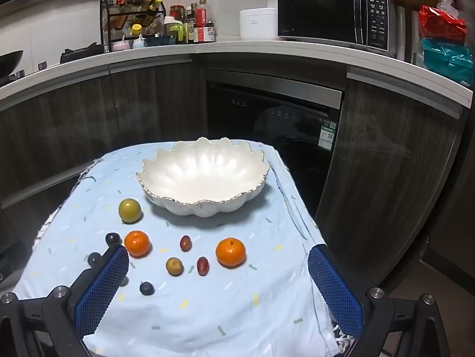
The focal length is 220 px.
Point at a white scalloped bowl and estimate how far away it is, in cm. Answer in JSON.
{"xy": [204, 177], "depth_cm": 54.1}
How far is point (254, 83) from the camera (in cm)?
69.5
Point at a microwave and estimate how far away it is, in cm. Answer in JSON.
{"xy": [352, 15], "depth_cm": 45.3}
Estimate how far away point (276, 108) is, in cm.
66.9
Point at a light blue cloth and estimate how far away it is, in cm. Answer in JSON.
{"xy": [259, 316], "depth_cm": 24.4}
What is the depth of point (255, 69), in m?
0.667
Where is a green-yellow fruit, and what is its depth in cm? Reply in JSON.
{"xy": [129, 208], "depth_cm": 40.2}
